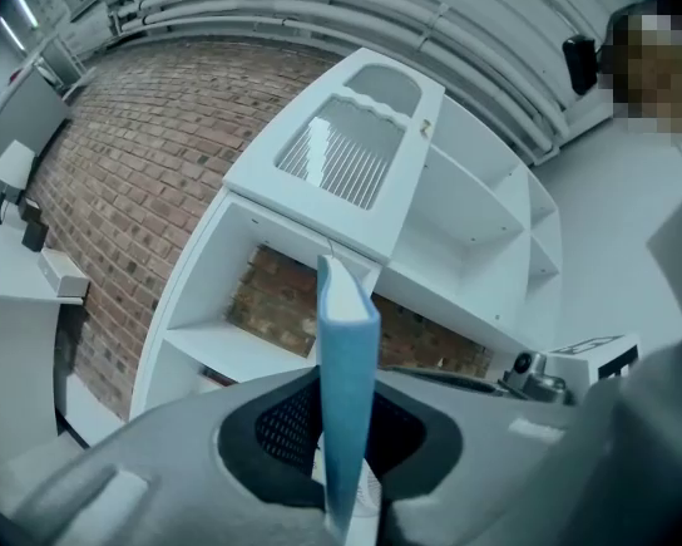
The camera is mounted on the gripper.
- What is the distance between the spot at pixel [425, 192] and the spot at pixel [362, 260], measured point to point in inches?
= 14.8
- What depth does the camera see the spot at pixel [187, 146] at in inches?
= 21.7
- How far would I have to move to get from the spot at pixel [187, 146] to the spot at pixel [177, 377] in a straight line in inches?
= 32.4
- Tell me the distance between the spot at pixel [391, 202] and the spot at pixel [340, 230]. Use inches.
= 4.2
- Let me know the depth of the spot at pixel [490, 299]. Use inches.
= 18.6
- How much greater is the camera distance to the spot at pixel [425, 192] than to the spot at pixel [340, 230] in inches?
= 9.3
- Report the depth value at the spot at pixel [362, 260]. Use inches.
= 11.9
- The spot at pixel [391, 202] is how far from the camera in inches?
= 12.0
